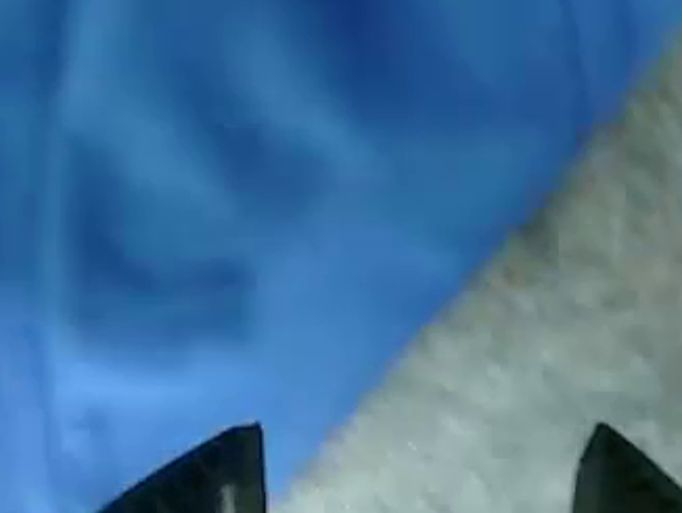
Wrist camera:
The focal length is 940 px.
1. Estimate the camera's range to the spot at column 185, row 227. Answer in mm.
The depth is 141 mm.
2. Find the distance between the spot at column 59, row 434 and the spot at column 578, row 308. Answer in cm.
About 8.6 cm.
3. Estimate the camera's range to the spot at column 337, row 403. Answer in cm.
The depth is 15.1 cm.
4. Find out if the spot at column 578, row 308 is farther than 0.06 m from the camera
Yes
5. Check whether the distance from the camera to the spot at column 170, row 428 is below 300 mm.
Yes
